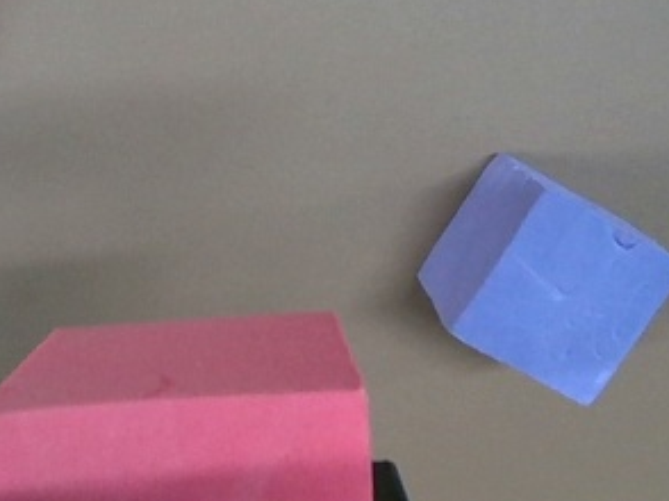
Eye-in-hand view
Starting at the purple block near column 538, row 278 in the picture, which horizontal direction leads toward the pink block near column 169, row 467, left or right?
Answer:
left
Suppose the camera faces due south. Is the pink block near column 169, row 467 on the west or east side of the purple block near column 538, row 278?
Answer:
east
If a torch held at the camera lights two identical objects, which ends up lit more strongly, the pink block near column 169, row 467 or the purple block near column 538, row 278?
Answer:
the pink block
